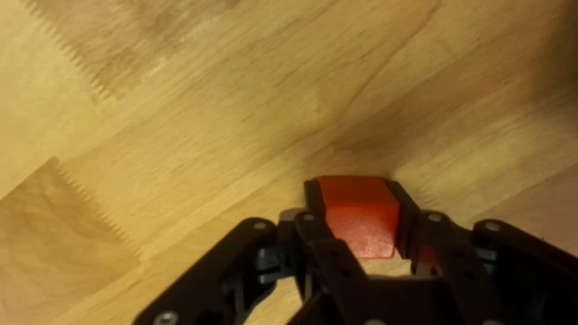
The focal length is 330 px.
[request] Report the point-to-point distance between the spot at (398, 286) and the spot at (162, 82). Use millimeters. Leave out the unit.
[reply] 139
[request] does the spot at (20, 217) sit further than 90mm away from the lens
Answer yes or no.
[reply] yes
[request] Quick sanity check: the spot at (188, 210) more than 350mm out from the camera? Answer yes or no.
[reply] no
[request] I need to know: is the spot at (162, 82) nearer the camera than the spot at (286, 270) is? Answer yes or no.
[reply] no
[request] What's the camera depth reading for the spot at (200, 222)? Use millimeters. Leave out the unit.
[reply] 188
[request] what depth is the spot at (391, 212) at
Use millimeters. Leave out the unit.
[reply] 142
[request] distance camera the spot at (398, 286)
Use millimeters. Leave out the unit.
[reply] 93
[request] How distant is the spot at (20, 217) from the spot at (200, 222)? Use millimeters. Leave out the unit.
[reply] 108
